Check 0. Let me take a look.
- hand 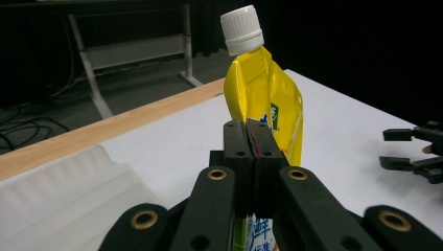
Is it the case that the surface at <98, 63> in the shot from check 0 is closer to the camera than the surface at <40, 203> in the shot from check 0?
No
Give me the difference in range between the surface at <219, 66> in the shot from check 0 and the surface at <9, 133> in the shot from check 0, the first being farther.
2.9ft
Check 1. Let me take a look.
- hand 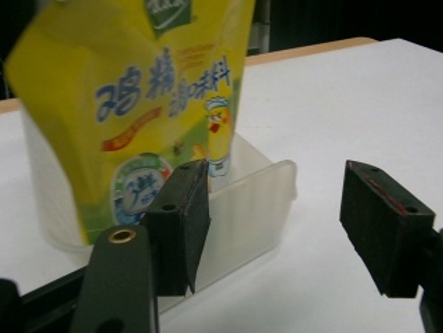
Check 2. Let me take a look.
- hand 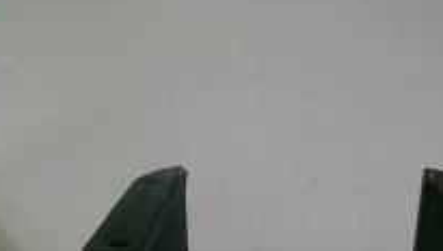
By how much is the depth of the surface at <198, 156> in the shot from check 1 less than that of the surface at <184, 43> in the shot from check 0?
5.0ft
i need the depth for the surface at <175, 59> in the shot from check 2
1.0ft
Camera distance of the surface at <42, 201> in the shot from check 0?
0.8ft
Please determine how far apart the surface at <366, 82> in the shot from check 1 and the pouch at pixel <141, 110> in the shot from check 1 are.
1.4ft
